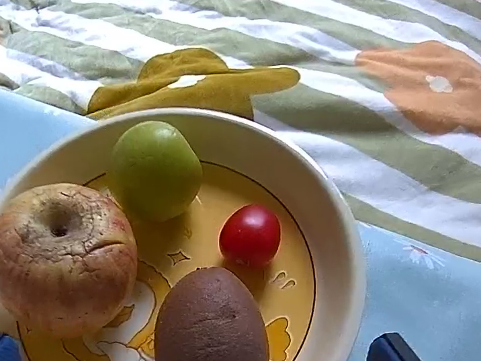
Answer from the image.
the cherry tomato vs the wrinkled apple farther ... The cherry tomato
proximity winner the cream bowl vs the flowered bed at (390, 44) ... The cream bowl
the cherry tomato measured width ... 2.9 centimetres
depth reading for the kiwi ... 16.0 centimetres
Euclidean distance the kiwi at (211, 339) to the flowered bed ... 69.2 centimetres
